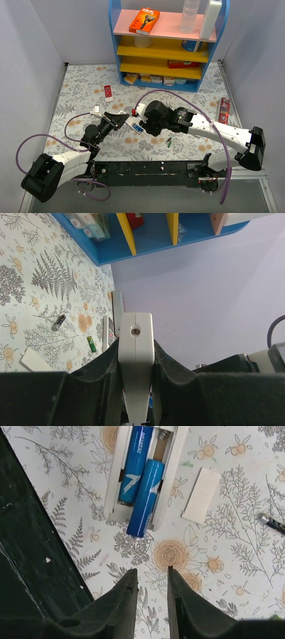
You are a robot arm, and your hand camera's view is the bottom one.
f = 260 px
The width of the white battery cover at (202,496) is 2.5 centimetres.
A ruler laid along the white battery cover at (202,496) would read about 6.1 centimetres.
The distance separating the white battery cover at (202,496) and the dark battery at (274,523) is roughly 8.8 centimetres.
